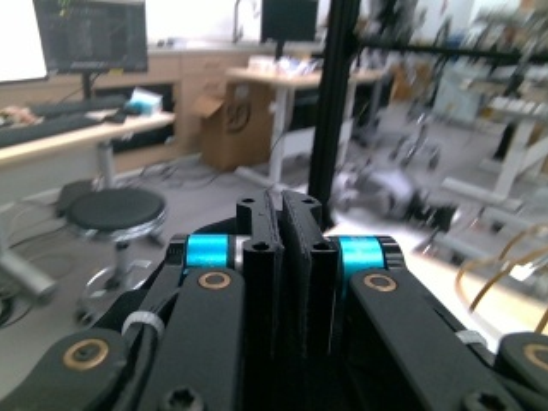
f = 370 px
nearest pick (pixel (41,334), pixel (291,137)):
pixel (41,334)
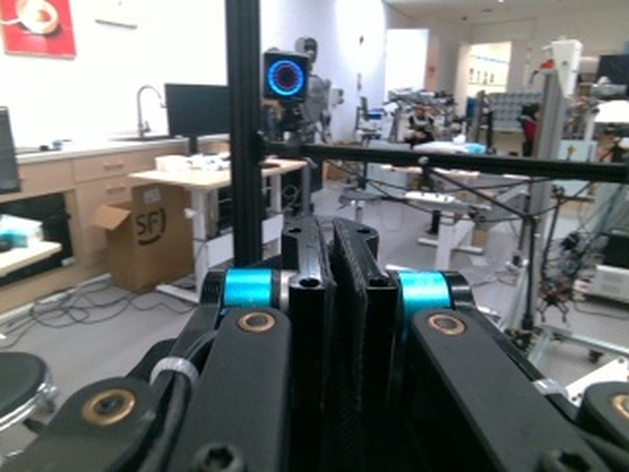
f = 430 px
nearest pick (pixel (278,295), pixel (59,266)):
pixel (278,295)
